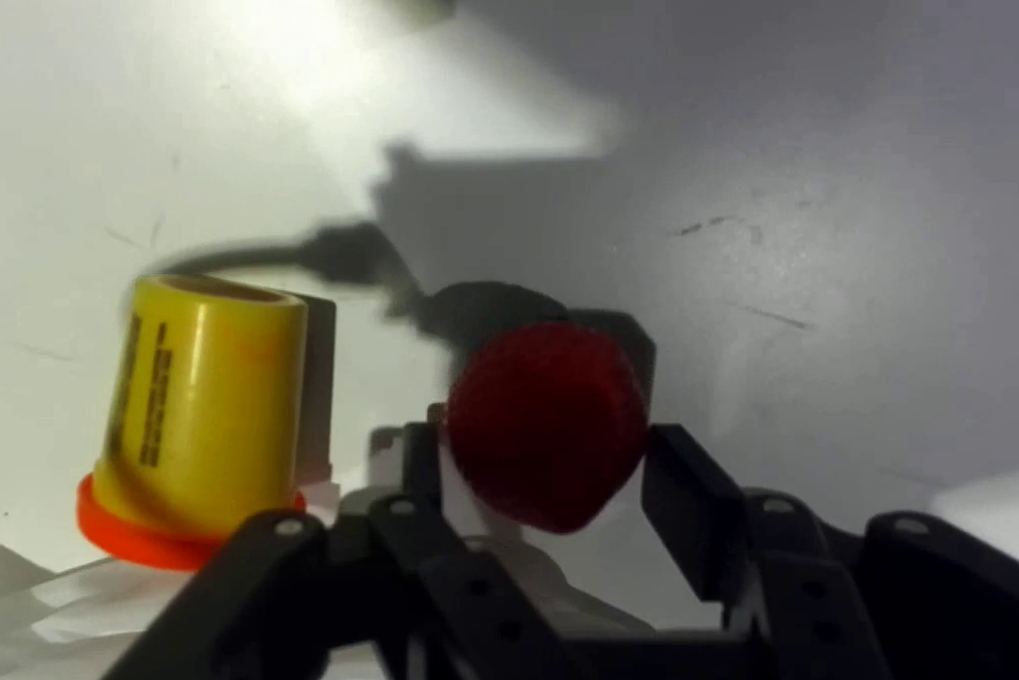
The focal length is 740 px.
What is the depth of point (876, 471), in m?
0.193
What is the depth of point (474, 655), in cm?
8.4
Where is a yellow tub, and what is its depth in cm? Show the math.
Pixel: (206, 402)
Edges: (112, 401), (298, 450)
Size in the image = √((298 - 112)² + (450 - 401)²) = 192 px
Real size ≈ 4.1 cm
Distance = focal length × real size / size in the image = 740 × 4.1 / 192 = 15.8 cm
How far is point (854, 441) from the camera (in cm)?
19.1
